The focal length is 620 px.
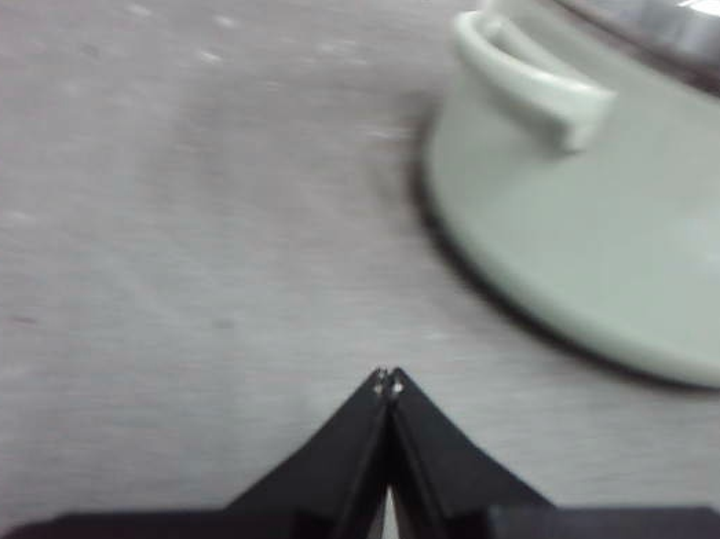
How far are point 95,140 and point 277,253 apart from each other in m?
0.125

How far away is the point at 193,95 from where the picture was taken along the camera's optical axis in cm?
40.3

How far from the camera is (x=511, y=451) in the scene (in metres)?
0.245

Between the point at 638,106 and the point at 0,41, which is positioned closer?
the point at 638,106

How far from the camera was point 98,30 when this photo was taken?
443mm

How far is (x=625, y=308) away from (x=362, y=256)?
12.8 centimetres

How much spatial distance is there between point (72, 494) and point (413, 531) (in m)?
0.145

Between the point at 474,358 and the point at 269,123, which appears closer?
the point at 474,358

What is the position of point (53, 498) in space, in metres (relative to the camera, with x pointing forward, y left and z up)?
(0.198, 0.094, -0.070)

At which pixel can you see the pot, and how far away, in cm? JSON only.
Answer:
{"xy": [625, 220], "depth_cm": 23.5}

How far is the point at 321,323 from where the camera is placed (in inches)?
10.87

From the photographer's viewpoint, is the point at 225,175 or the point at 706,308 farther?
the point at 225,175

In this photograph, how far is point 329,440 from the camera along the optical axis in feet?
0.323

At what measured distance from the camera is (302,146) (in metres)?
0.386

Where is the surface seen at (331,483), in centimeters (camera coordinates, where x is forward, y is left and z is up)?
(8.6, 0.4, -2.9)

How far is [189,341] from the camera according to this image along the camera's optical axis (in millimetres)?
253

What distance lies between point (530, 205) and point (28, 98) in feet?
0.933

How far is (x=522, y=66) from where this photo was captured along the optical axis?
0.218 metres
